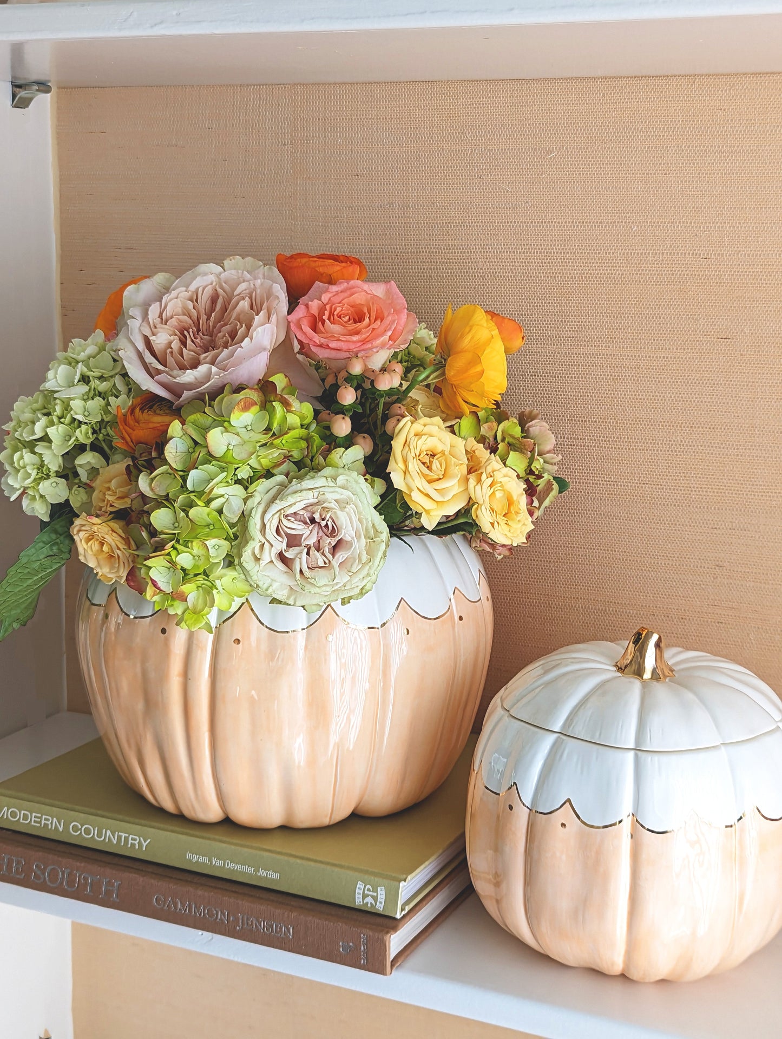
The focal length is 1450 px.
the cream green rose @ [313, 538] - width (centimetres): 7.4
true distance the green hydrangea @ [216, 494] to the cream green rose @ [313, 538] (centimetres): 5.3
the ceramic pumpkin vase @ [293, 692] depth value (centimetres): 75.5
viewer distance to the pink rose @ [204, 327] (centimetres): 75.0
